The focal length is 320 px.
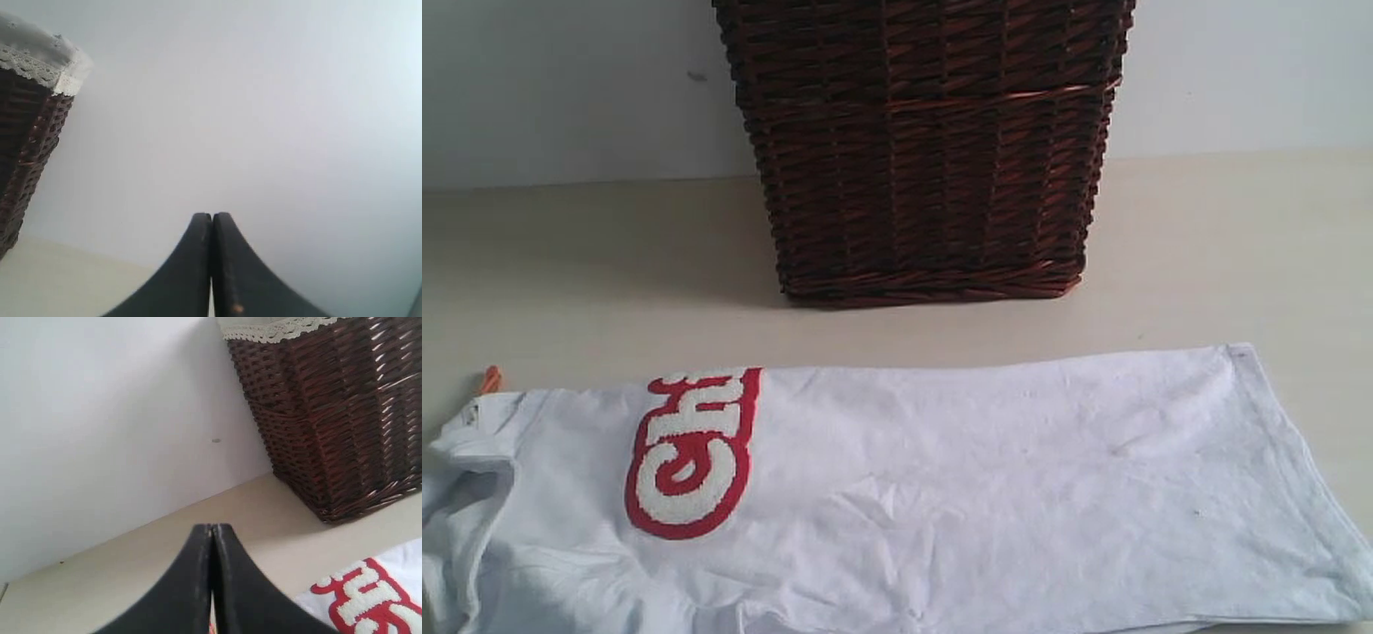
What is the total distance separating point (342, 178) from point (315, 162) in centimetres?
7.9

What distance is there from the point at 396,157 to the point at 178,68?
21.96 inches

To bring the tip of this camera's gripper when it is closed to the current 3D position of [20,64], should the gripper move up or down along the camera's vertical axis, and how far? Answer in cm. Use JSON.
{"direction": "up", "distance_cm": 13.0}

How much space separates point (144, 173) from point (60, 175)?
6.34 inches

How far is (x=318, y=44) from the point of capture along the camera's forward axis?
68.5 cm

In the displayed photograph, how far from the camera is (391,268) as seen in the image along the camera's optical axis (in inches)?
34.03

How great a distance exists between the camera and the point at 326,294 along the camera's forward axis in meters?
0.84

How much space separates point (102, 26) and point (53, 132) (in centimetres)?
23.1

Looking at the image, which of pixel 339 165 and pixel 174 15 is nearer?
pixel 174 15

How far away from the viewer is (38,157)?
18.37 inches

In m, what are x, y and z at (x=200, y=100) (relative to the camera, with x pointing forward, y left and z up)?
(0.666, 0.021, 0.093)

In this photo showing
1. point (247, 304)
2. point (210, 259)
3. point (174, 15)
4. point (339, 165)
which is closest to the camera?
point (247, 304)

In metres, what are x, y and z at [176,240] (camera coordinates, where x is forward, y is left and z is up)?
(0.726, 0.077, -0.211)

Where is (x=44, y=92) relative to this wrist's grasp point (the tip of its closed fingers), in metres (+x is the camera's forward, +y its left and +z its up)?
(0.294, 0.209, 0.099)

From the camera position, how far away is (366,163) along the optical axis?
77.0 centimetres

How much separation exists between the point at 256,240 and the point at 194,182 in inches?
8.23

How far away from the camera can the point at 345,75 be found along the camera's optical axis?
28.04 inches

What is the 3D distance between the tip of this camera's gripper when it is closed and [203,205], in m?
0.61

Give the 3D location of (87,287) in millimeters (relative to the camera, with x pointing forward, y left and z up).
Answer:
(577, 215, -249)

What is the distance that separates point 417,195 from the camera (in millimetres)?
827

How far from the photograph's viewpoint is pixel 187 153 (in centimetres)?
68.7

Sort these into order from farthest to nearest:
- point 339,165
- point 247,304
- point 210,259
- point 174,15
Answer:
point 339,165, point 174,15, point 210,259, point 247,304

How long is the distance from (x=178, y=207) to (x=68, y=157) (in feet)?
0.81

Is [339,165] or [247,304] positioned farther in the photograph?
[339,165]

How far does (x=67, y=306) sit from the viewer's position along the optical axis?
1.675 ft

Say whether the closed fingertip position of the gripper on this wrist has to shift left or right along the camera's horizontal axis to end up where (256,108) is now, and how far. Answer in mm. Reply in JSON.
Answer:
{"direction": "right", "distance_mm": 100}

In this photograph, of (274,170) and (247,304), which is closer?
(247,304)
